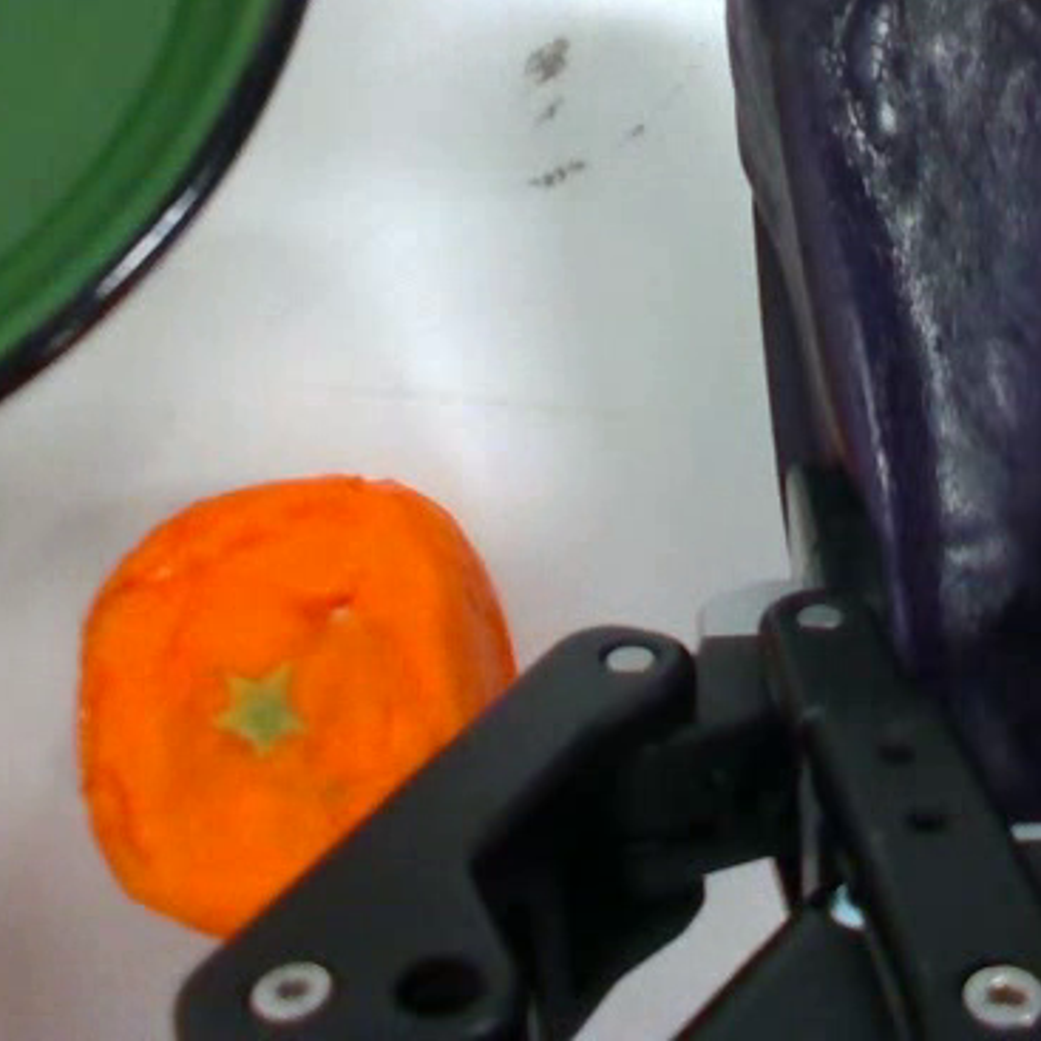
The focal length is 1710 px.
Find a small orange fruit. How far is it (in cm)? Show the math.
Location: (302, 636)
Edges: (95, 821), (441, 510)
Size in pixels = √((441 − 95)² + (821 − 510)²) = 465 px
Actual size ≈ 5.2 cm
Depth = focal length × actual size / size in pixels = 1710 × 5.2 / 465 = 19.1 cm
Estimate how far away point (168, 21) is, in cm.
25.4
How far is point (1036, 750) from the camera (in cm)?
17.4
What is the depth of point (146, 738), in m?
0.19
